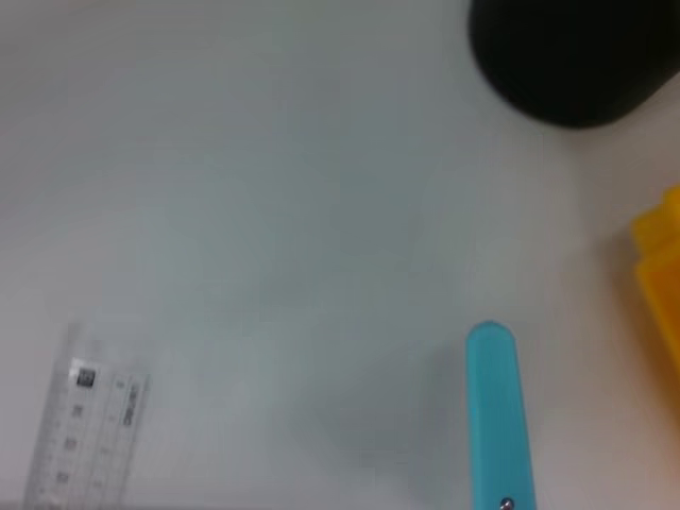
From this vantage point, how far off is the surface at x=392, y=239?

23.4 cm

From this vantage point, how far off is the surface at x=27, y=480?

20.8 cm

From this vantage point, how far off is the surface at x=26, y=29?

24.0 cm

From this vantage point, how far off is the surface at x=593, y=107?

23.7 cm

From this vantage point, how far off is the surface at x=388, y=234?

23.4 cm

